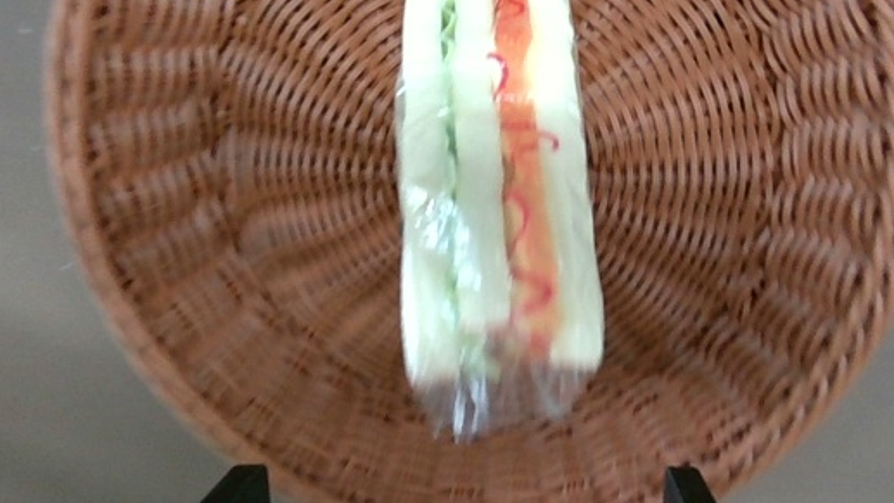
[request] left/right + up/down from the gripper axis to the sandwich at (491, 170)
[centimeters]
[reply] right: 0.4, up: 7.3
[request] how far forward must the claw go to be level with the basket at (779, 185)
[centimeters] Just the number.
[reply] 10.2
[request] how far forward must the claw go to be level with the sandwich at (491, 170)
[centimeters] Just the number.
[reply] 3.0
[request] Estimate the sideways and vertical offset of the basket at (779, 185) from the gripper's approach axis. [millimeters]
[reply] right: 110, up: 66
